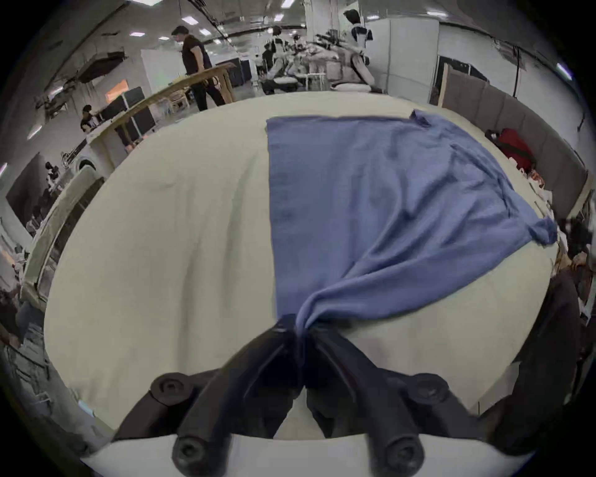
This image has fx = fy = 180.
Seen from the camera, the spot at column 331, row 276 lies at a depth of 15.7 cm.
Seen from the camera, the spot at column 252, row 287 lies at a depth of 15.1 cm.
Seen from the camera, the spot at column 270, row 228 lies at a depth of 18.5 cm.
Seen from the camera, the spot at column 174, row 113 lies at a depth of 392.9 cm.
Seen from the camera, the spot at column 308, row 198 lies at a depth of 21.0 cm.
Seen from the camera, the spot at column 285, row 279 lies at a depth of 15.4 cm.
